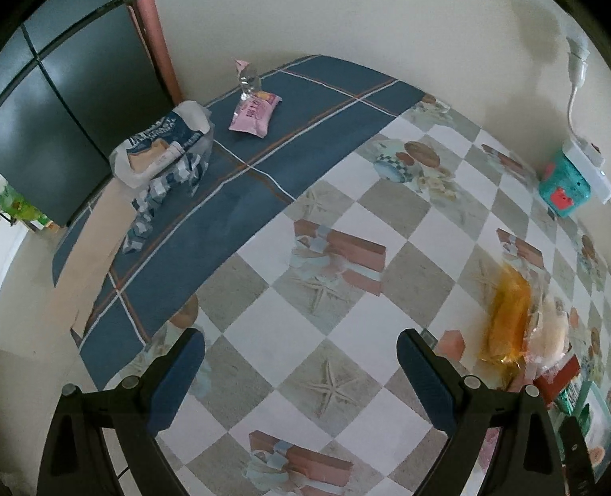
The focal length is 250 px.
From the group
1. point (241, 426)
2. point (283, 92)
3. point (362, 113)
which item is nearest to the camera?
point (241, 426)

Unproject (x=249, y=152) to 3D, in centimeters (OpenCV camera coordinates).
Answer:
(-6.9, -12.0, 28.7)

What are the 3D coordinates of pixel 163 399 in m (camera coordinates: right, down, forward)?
(-0.048, 0.050, 0.061)

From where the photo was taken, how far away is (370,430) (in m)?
0.154

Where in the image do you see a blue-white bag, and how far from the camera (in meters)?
(164,146), 0.262 meters

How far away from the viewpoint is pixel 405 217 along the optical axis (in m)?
0.239

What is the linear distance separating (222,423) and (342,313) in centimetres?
14.3

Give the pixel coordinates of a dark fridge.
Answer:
(60, 108)

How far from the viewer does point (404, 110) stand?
0.326m

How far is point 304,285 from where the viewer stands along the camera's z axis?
212mm

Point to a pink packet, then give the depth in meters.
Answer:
[254,112], 0.281 meters

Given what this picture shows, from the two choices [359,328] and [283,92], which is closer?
[359,328]

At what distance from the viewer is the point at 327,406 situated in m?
0.166

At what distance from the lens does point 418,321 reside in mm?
193

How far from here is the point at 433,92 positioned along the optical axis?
35.0 cm

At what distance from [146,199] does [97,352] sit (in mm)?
181

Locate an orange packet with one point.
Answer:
(508, 320)

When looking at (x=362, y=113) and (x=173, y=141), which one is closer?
(x=173, y=141)

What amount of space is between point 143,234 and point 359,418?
28.5 cm

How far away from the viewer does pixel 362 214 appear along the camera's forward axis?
0.792 feet

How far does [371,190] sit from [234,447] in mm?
284
